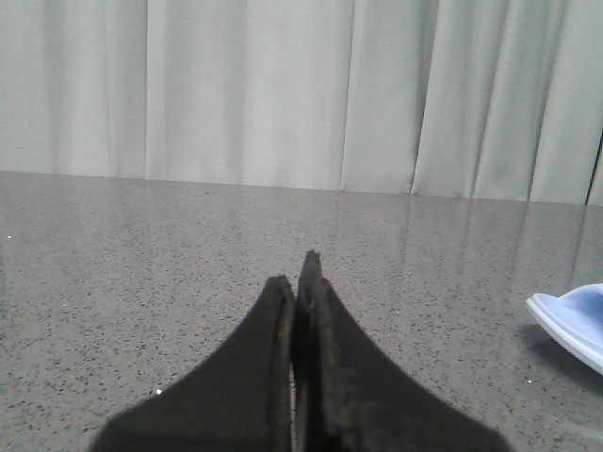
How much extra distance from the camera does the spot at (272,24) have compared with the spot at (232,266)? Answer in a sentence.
The depth of the spot at (272,24) exceeds that of the spot at (232,266) by 24.9 cm.

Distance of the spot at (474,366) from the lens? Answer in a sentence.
The spot at (474,366) lies at roughly 30.4 cm from the camera.

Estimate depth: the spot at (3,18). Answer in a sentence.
The spot at (3,18) lies at roughly 67.2 cm from the camera.

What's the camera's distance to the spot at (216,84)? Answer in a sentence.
Looking through the camera, the spot at (216,84) is about 71.1 cm away.

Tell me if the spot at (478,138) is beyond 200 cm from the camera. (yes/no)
no

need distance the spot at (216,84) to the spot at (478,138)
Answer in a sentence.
The direct distance between the spot at (216,84) and the spot at (478,138) works out to 42.3 cm.

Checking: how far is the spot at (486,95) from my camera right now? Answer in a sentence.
The spot at (486,95) has a depth from the camera of 72.7 cm.

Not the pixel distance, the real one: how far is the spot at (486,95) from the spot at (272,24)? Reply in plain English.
Straight-line distance, the spot at (486,95) to the spot at (272,24): 34.8 cm.

